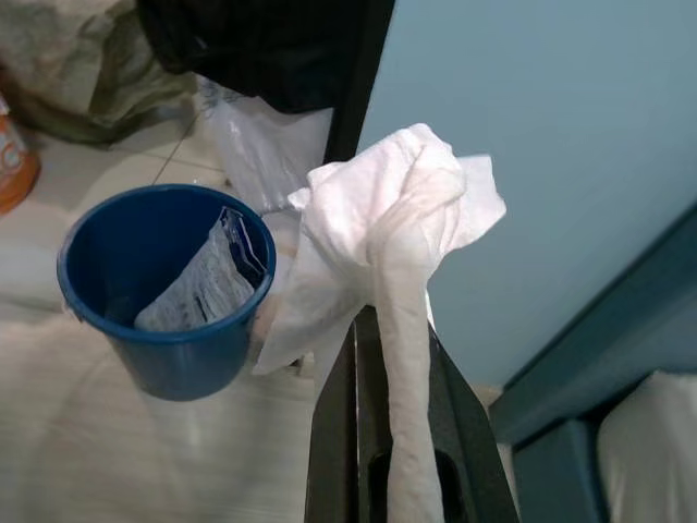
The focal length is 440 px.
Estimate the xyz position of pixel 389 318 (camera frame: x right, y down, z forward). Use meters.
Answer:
(0.007, 0.010, 0.073)

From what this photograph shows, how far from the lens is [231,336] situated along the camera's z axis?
63.8cm

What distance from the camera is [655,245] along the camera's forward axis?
0.552 meters

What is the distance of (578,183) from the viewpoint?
485mm

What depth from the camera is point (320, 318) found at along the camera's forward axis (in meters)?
0.137

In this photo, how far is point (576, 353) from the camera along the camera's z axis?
0.681m

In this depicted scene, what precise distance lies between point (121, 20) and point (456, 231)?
116.6 centimetres

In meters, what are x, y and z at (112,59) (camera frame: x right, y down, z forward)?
(-0.545, -0.458, 1.030)

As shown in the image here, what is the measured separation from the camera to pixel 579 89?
40.5cm

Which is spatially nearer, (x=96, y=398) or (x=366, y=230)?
(x=366, y=230)

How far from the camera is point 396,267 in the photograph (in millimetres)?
76

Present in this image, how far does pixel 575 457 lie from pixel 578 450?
0.039 feet

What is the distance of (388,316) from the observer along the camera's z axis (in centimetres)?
7.3

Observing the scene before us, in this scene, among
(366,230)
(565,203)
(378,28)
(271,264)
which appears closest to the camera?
(366,230)

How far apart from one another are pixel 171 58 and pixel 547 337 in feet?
2.583

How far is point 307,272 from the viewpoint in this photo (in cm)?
13.0

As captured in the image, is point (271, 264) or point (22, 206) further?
point (22, 206)

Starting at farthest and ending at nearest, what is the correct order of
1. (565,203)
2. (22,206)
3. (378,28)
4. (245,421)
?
(22,206) → (245,421) → (565,203) → (378,28)

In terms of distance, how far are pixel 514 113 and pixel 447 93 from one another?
71 millimetres

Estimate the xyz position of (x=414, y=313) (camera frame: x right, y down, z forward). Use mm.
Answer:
(11, 9, 73)

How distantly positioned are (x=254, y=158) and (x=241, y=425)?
50.0cm

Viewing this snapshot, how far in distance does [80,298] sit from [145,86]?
2.654 feet

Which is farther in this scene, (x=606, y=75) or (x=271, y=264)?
(x=271, y=264)
